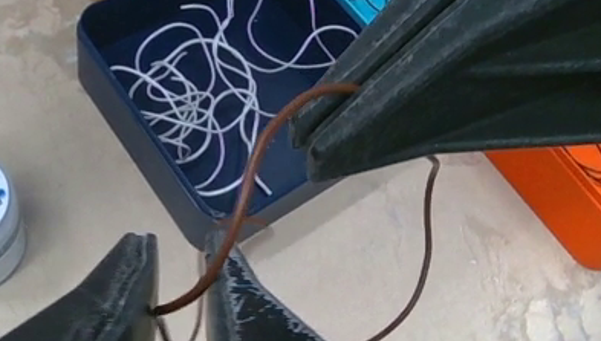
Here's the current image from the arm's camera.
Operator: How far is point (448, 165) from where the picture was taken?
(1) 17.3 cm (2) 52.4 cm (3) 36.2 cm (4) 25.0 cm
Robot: (2) 52.4 cm
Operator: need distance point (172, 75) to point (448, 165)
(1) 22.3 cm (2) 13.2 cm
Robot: (1) 22.3 cm
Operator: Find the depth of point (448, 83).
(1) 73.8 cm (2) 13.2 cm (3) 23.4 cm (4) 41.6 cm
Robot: (2) 13.2 cm
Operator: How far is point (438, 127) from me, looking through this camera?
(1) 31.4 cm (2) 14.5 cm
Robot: (2) 14.5 cm
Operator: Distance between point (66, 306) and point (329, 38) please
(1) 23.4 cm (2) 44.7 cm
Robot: (2) 44.7 cm
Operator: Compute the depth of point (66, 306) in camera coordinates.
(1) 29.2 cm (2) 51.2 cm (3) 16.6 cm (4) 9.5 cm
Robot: (4) 9.5 cm
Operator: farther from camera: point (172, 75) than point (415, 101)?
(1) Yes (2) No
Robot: (1) Yes
